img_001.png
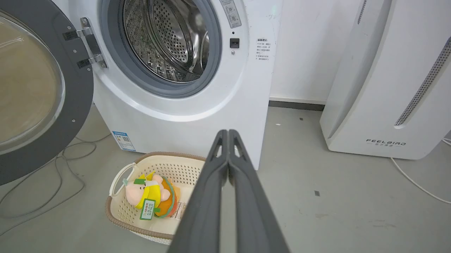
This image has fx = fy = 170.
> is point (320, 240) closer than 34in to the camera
Yes.
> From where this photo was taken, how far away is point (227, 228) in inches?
About 21.0in from the camera.
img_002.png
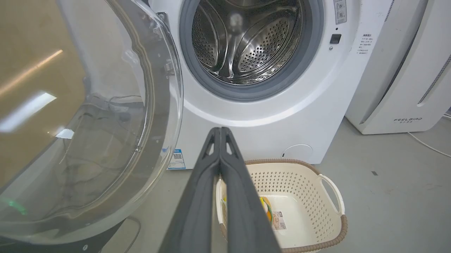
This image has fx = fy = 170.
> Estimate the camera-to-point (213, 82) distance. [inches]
Roughly 18.7in.
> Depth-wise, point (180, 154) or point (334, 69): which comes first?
It looks like point (334, 69) is nearer.
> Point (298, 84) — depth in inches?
About 19.0in.
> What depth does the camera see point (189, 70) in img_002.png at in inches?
Depth: 17.9in.
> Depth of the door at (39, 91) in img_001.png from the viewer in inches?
Maybe 15.3in.
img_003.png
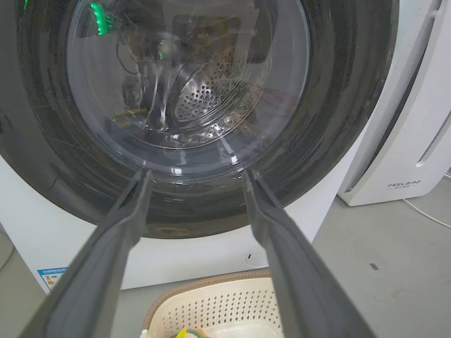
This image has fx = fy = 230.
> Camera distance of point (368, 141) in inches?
I'd say 29.7in.
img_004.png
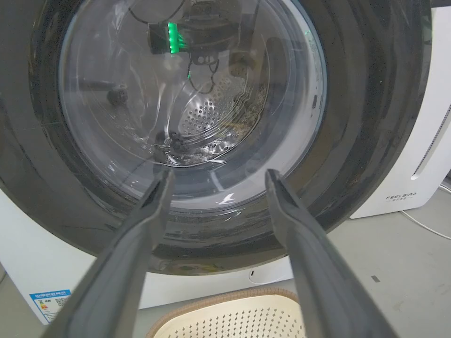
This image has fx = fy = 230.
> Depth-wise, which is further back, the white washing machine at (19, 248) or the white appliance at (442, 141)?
The white appliance is further away.
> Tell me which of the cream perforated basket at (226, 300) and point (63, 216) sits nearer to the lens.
The nearer one is point (63, 216).
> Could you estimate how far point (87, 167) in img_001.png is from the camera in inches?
About 29.5in from the camera.
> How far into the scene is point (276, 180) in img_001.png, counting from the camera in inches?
That's 26.2in.
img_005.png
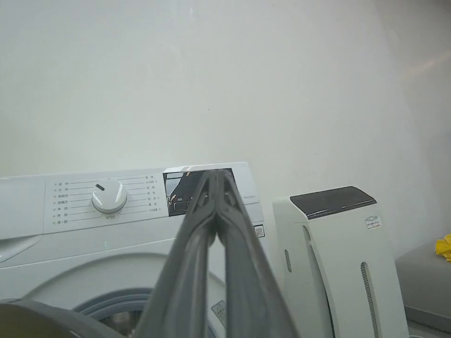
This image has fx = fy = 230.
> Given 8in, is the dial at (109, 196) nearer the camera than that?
No.
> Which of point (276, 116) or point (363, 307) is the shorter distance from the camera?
Point (363, 307) is closest.
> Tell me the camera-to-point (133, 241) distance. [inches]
About 15.6in from the camera.
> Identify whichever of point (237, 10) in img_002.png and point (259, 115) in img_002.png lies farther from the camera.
Point (237, 10) in img_002.png is more distant.
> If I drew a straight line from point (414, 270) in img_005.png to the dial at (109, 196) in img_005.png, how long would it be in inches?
52.4in or so.
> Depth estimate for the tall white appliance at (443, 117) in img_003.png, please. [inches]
Looks like 26.7in.
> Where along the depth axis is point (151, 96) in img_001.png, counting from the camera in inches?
About 22.5in.
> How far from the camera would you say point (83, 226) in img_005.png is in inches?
Looks like 14.9in.
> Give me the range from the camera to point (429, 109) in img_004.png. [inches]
Roughly 24.1in.
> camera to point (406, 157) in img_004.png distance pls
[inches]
I'd estimate 27.6in.
